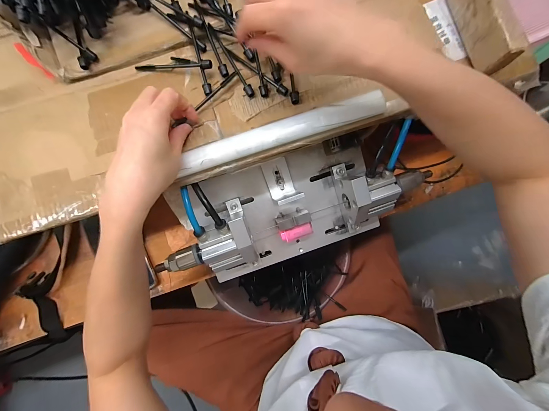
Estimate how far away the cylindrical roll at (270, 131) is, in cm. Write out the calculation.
Edge pixels: (182, 165), (384, 100)
Real span ~ 24.4 cm
Apparent span = sqrt((384 - 182)**2 + (165 - 100)**2) = 212 px
Focal length ~ 240 px
Depth = focal length * real span / apparent span = 240 * 24.4 / 212 = 27.6 cm
